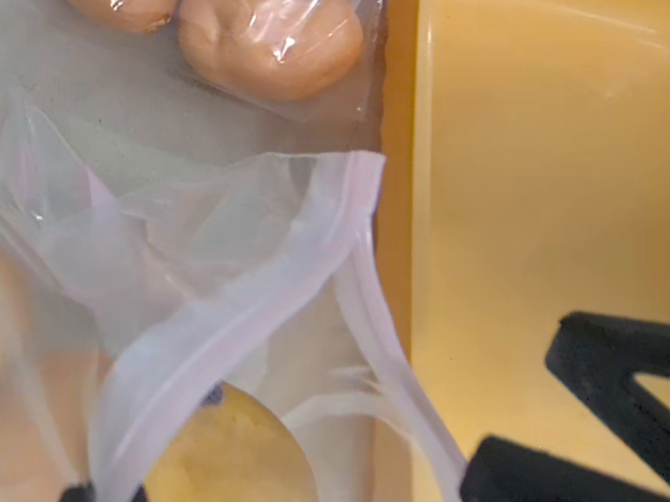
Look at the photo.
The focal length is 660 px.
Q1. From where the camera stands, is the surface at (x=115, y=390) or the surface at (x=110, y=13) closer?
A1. surface at (x=115, y=390)

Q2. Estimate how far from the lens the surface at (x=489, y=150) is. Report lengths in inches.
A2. 16.7

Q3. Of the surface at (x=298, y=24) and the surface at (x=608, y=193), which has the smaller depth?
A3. surface at (x=298, y=24)

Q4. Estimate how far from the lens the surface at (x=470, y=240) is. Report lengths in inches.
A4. 16.0

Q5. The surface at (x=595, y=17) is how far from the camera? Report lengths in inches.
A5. 18.5

